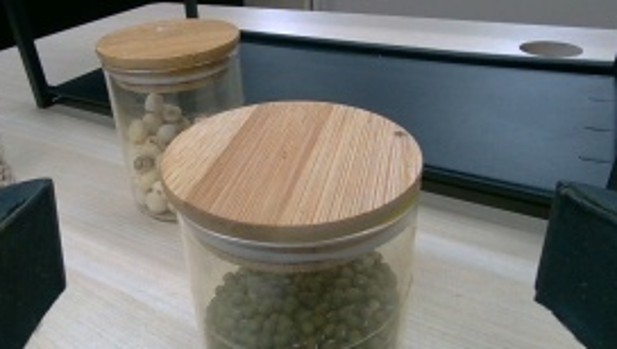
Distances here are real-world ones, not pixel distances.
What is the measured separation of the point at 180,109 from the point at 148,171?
0.129 ft

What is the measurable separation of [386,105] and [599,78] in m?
0.18

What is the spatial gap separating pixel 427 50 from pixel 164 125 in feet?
1.00

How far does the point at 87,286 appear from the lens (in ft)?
0.71

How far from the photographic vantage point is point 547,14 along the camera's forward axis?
1.73 metres

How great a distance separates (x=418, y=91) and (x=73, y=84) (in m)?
0.30

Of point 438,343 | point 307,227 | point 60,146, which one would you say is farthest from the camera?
point 60,146

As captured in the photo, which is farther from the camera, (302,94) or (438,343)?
(302,94)

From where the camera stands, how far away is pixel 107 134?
13.79 inches

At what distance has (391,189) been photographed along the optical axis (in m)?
0.14

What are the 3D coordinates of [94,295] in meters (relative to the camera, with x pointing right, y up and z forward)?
(-0.095, -0.054, 0.211)

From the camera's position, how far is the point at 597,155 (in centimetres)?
31.0

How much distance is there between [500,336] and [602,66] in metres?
0.33

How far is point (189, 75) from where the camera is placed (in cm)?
22.9

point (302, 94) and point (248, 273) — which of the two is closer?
point (248, 273)

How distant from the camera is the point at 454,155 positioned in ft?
1.01

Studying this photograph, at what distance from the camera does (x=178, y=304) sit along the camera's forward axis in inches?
8.24

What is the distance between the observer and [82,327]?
19.5 centimetres

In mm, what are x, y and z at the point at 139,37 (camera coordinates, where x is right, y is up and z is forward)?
(-89, 73, 251)

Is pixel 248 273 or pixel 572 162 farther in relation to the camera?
pixel 572 162

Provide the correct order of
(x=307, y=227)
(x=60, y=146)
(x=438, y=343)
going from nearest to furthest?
(x=307, y=227) → (x=438, y=343) → (x=60, y=146)

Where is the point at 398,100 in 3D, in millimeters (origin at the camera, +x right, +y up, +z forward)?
(66, 56, 380)
